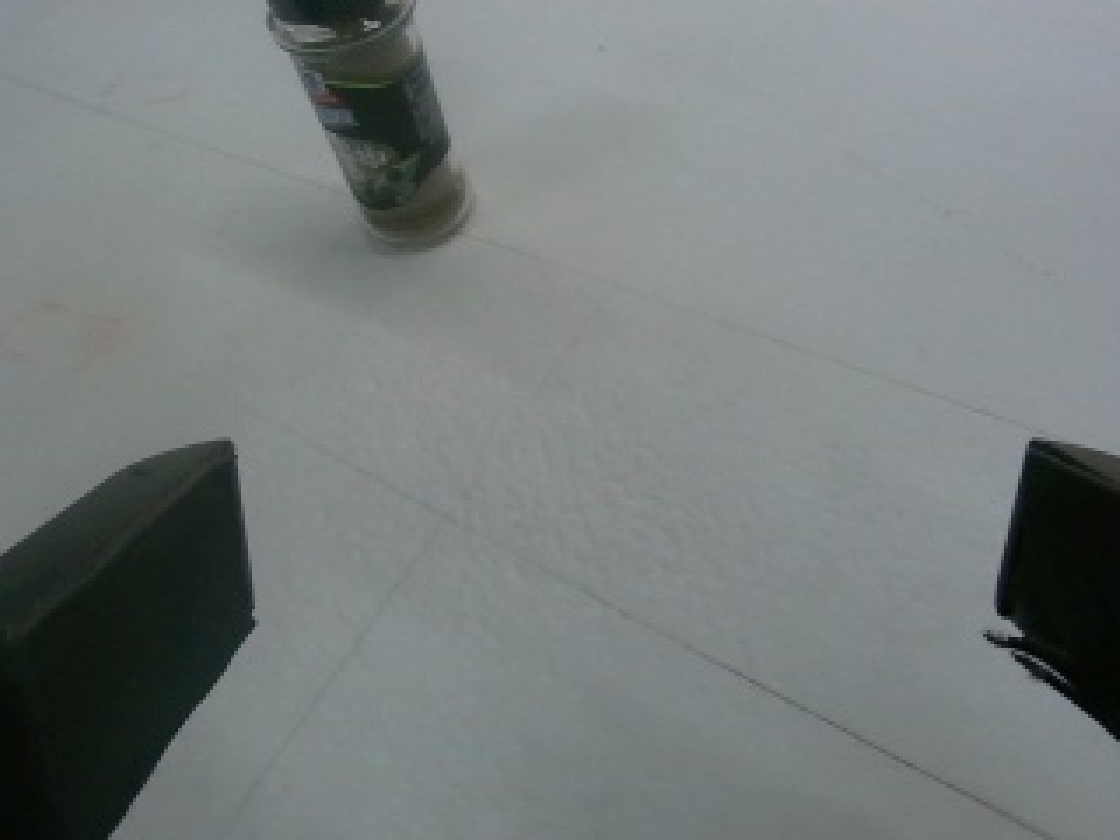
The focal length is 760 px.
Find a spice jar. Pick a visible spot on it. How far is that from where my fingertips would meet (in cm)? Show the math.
Where the fingertips would meet: pixel (611, 463), depth ≈ 11.2 cm
Spice jar: pixel (383, 120), depth ≈ 22.3 cm
Forward = object depth - fingertip depth = 22.3 - 11.2 = 11.1 cm
Right of the fingertips ≈ -5.8 cm
Down from the fingertips ≈ -9.4 cm
Total distance = √(forward² + right² + down²) = √(11.1² + (-5.8)² + (-9.4)²) = 15.7 cm
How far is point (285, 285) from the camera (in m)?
0.266
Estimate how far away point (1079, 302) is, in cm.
21.4
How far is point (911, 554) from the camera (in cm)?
18.2
